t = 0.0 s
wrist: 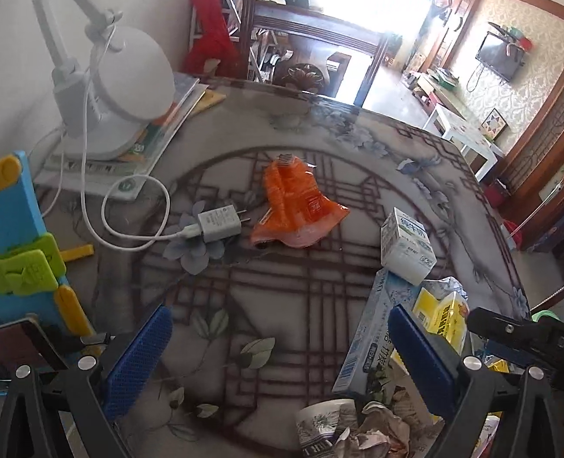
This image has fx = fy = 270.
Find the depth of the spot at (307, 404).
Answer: around 20.8 centimetres
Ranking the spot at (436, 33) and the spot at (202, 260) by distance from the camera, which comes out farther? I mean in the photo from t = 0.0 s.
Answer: the spot at (436, 33)
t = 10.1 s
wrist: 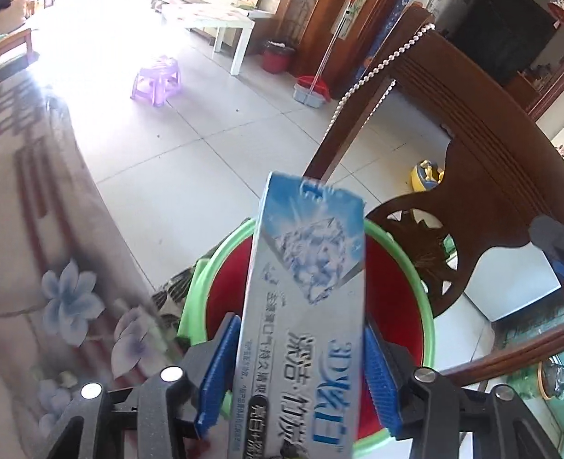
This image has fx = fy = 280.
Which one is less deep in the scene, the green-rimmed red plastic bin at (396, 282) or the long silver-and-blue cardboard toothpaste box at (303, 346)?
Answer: the long silver-and-blue cardboard toothpaste box
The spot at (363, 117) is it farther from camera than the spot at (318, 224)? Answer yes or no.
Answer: yes
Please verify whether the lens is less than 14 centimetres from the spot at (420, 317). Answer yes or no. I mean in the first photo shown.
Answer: no
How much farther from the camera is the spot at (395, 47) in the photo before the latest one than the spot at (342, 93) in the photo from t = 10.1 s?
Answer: 166.7 centimetres
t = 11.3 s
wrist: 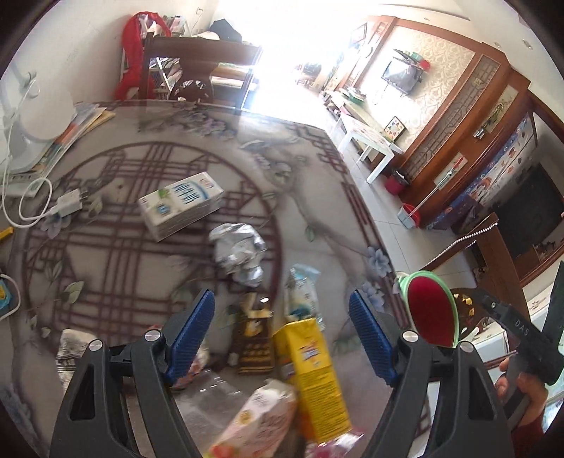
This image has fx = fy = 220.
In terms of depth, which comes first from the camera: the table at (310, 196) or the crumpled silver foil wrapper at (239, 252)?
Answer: the crumpled silver foil wrapper
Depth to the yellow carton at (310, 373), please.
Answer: around 17.2 centimetres
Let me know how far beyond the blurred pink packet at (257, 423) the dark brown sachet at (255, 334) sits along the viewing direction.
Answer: around 9.4 centimetres
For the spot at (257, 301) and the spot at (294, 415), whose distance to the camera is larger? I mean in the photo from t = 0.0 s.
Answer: the spot at (257, 301)
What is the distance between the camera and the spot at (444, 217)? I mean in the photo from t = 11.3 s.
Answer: around 201.7 centimetres
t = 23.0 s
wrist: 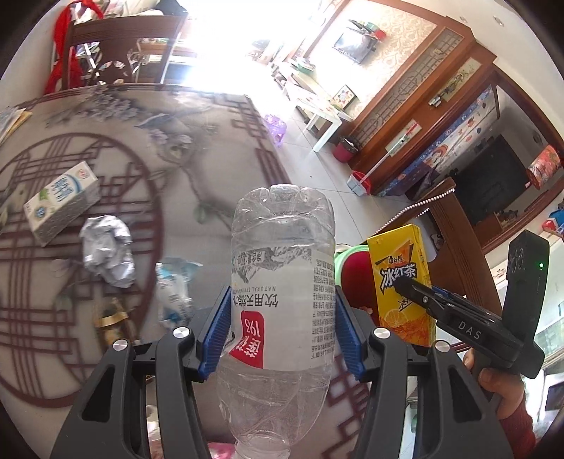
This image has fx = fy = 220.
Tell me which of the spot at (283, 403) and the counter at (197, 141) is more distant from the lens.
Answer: the counter at (197, 141)
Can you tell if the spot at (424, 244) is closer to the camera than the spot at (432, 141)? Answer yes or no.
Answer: no
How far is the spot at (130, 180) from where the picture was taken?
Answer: around 25.0 centimetres
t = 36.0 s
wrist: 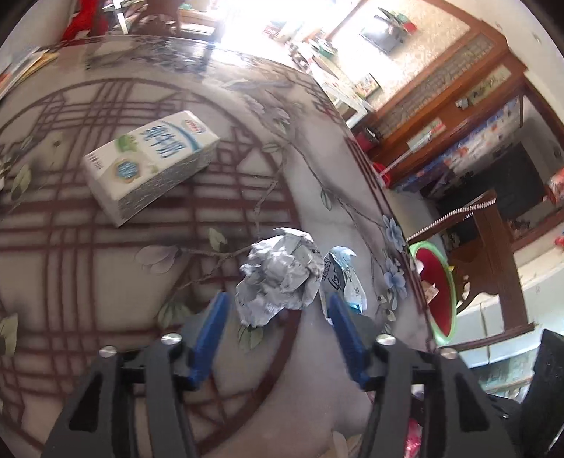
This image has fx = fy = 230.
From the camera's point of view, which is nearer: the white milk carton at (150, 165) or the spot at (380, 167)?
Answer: the white milk carton at (150, 165)
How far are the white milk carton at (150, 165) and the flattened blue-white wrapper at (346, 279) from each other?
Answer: around 17.5 centimetres
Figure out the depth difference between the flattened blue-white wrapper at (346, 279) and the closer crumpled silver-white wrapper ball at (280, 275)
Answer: around 4.6 centimetres
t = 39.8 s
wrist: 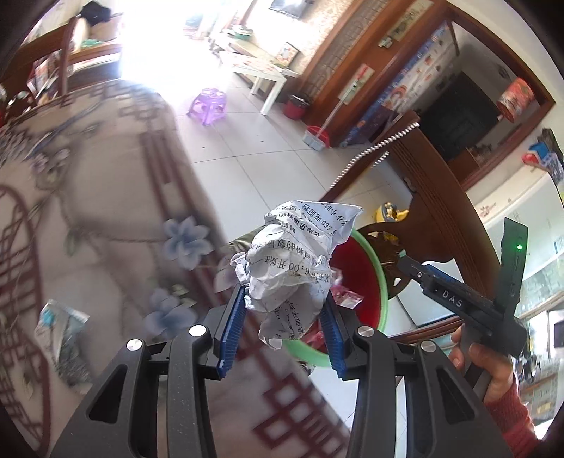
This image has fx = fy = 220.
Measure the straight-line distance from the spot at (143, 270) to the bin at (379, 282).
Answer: around 37.4 centimetres
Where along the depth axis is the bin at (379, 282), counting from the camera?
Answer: around 36.8 centimetres
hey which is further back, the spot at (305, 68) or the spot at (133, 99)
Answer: the spot at (305, 68)
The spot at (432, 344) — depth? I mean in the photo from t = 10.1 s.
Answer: around 24.7 centimetres
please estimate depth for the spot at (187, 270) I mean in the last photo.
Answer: around 21.2 centimetres
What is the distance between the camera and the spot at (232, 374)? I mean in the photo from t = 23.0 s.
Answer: around 8.1 centimetres
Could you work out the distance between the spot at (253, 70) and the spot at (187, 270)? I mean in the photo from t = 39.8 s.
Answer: around 187.5 centimetres
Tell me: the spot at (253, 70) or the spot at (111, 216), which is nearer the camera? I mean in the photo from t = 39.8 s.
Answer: the spot at (111, 216)
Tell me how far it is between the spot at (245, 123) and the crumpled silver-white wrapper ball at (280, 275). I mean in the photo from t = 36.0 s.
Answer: around 22.7 centimetres
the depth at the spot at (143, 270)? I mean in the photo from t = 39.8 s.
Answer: around 19.0 centimetres
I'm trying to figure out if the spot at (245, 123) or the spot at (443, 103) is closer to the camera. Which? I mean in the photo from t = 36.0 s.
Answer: the spot at (245, 123)
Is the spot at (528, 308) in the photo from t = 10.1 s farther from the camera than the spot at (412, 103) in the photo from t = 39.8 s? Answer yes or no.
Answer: no
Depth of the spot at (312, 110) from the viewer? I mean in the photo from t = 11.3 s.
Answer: around 301.5 centimetres
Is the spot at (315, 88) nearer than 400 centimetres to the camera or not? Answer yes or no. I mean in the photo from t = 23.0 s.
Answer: yes
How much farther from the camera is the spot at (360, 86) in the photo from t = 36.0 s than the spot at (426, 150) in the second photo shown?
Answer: 31.4 centimetres
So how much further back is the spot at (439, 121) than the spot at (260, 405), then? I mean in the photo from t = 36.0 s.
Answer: around 153.0 centimetres
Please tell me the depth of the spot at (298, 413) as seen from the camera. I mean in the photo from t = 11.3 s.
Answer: around 16.2 centimetres
